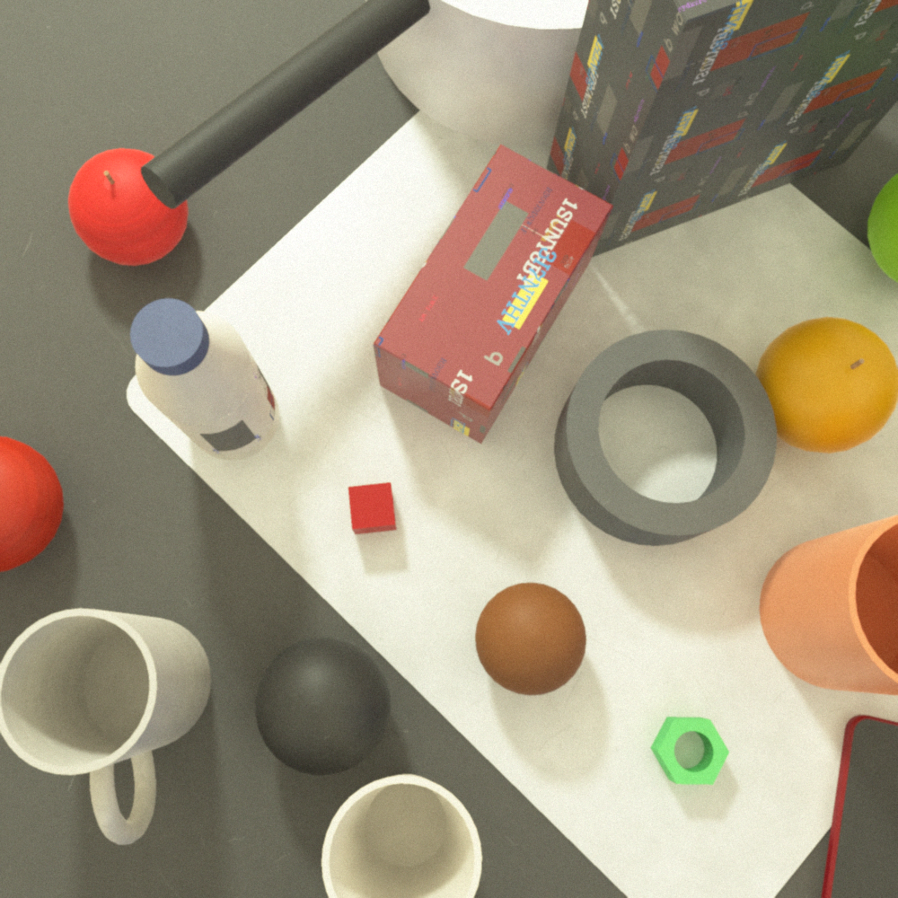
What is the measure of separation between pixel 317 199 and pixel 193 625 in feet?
0.841

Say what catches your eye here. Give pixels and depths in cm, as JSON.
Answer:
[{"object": "ball", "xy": [531, 638], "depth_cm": 45.6}]

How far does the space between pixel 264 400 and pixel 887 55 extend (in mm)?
345

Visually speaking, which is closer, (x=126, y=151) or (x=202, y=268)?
(x=126, y=151)

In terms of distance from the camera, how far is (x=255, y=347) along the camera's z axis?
54.3 centimetres

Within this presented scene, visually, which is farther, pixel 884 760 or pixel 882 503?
pixel 882 503

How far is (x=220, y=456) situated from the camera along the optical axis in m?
0.520

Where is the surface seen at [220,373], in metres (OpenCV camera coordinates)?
(-0.102, -0.034, 0.421)

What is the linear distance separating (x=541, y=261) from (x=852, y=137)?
0.691 feet

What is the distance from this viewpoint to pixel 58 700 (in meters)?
0.461

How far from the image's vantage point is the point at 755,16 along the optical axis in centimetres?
36.5

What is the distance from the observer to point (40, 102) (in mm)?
573

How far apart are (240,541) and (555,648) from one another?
7.22 inches

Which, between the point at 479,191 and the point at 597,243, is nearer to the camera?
the point at 479,191

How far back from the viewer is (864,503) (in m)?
0.532

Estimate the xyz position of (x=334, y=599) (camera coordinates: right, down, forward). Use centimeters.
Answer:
(-6.2, 8.2, 51.4)

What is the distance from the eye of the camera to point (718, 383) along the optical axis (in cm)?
49.9

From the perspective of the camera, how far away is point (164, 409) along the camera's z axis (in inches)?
16.95
